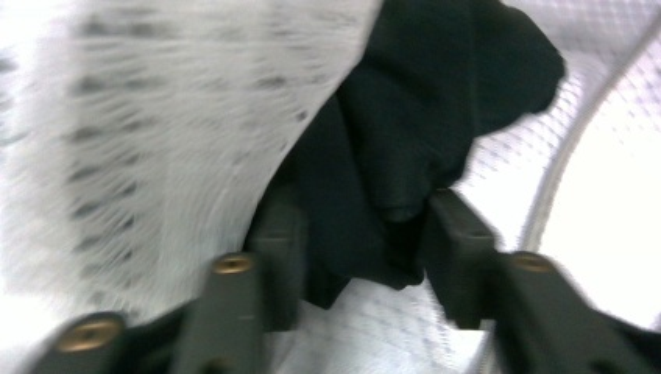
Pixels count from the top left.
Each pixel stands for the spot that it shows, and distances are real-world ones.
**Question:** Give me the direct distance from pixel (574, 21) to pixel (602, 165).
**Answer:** In the real scene, pixel (574, 21) and pixel (602, 165) are separated by 9.9 centimeters, point to point.

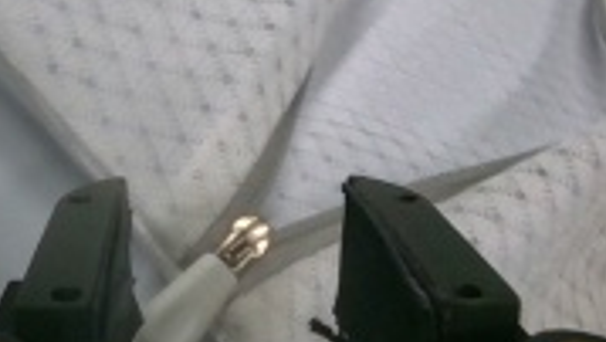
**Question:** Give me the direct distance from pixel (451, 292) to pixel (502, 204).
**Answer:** In the real scene, pixel (451, 292) and pixel (502, 204) are separated by 7.5 centimeters, point to point.

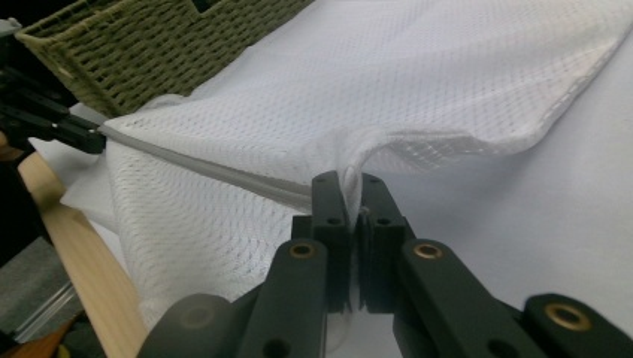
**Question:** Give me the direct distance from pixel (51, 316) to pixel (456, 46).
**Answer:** In the real scene, pixel (51, 316) and pixel (456, 46) are separated by 152.7 centimeters, point to point.

